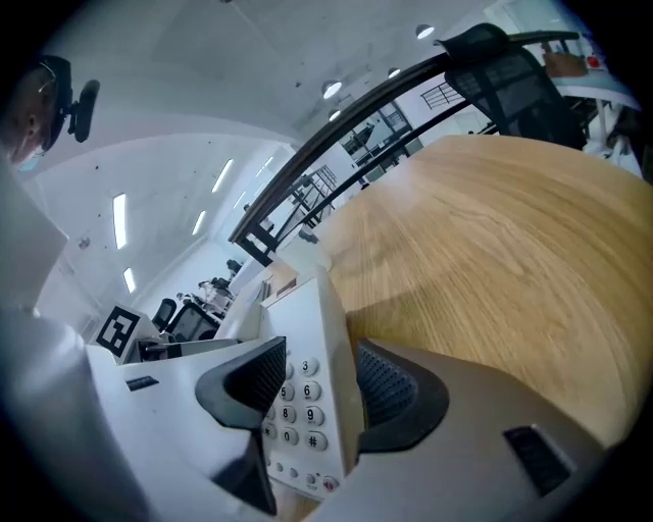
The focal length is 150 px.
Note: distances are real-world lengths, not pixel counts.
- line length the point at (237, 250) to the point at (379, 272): 5.91 meters
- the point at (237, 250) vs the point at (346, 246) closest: The point at (346, 246)
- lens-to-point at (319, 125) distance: 4.15 meters
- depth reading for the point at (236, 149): 3.18 meters
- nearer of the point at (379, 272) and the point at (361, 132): The point at (379, 272)
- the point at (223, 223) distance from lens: 4.66 meters
